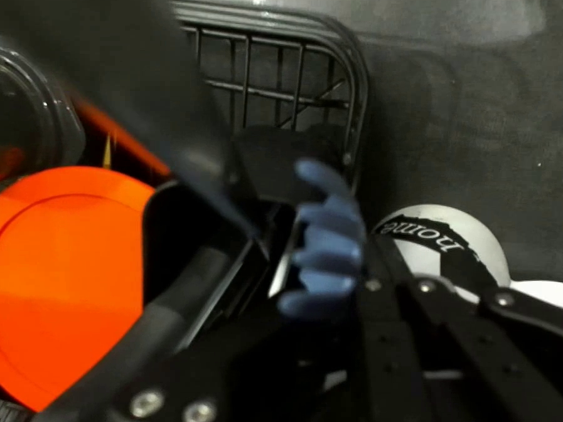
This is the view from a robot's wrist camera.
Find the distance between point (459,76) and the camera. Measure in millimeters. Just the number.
246

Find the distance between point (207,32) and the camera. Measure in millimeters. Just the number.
236

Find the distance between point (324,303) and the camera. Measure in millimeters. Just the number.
117

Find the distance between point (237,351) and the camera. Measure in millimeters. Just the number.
98

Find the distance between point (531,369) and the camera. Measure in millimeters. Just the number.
87

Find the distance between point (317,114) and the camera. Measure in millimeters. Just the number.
267

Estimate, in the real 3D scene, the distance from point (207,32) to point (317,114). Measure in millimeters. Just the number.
75

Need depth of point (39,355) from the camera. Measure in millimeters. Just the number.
303

